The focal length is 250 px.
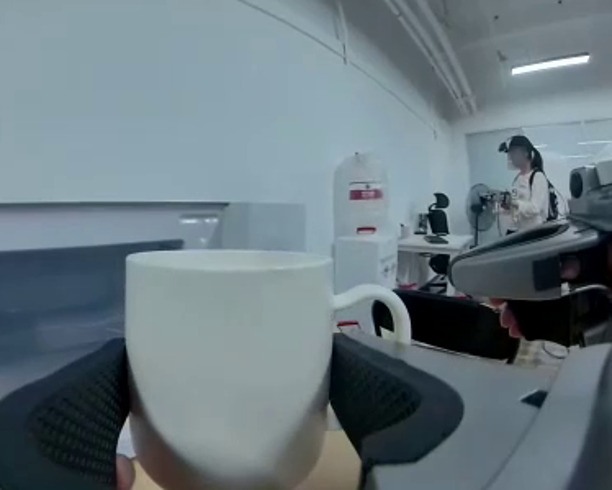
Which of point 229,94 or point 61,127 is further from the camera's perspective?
point 229,94

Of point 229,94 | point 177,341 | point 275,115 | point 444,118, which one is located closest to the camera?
point 177,341

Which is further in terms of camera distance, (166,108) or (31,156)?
(166,108)

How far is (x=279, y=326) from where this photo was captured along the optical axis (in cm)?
6.4

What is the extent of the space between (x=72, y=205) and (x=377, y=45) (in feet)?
9.636

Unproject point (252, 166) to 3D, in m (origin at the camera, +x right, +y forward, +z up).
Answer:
(-0.223, 1.041, 0.348)

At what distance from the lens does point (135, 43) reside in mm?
576

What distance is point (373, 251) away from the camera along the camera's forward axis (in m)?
1.381

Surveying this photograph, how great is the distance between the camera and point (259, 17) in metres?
1.003

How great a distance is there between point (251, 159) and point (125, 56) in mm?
660

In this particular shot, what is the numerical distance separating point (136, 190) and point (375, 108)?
6.545 ft

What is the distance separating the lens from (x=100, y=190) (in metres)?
0.579

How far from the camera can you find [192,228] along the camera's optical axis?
0.604 feet

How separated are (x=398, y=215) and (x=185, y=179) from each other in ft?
6.594

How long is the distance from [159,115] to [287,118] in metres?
0.675

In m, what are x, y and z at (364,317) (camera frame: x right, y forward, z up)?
(0.271, 1.166, -0.327)

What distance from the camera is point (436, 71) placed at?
2831 millimetres

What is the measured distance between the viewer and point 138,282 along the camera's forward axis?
57 millimetres

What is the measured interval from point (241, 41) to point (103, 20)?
63.8 cm

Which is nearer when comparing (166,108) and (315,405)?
(315,405)

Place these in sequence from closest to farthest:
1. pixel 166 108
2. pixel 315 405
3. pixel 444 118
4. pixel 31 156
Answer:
pixel 315 405 < pixel 31 156 < pixel 166 108 < pixel 444 118

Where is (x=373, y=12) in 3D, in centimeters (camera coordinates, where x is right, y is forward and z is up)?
(92.9, 212.2, 243.9)

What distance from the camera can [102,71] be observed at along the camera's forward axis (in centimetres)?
51.2
